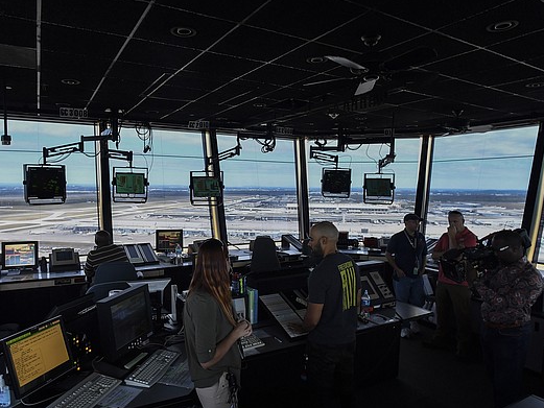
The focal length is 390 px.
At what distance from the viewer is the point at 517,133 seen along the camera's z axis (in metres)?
7.29

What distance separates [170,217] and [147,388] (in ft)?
17.7

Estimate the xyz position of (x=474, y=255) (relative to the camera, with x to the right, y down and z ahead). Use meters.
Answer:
(1.61, 0.41, 3.32)

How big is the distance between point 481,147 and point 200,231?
5.62 m

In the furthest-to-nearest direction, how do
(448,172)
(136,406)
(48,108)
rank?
(448,172)
(48,108)
(136,406)

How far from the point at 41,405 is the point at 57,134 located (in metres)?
5.29

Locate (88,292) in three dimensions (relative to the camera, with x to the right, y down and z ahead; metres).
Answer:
(-1.59, 0.76, 3.22)

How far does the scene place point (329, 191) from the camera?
7.85 metres

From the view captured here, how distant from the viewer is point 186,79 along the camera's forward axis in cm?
446

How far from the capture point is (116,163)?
6.76 metres

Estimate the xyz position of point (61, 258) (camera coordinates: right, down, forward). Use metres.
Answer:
(-3.21, 0.82, 5.63)

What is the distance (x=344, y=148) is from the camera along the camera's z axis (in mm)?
6924

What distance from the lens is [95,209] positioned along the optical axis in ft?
22.2

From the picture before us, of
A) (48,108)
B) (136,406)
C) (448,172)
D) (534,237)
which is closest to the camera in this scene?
(136,406)

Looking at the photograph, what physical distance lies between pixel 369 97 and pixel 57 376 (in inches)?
142

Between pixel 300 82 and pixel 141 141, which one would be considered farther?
pixel 141 141

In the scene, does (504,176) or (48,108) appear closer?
(48,108)

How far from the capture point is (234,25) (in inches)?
117

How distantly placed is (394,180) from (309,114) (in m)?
2.37

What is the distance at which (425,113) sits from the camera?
6.71m

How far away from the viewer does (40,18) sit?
106 inches

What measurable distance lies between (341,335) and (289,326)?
55 cm

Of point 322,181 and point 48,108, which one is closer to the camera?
point 48,108
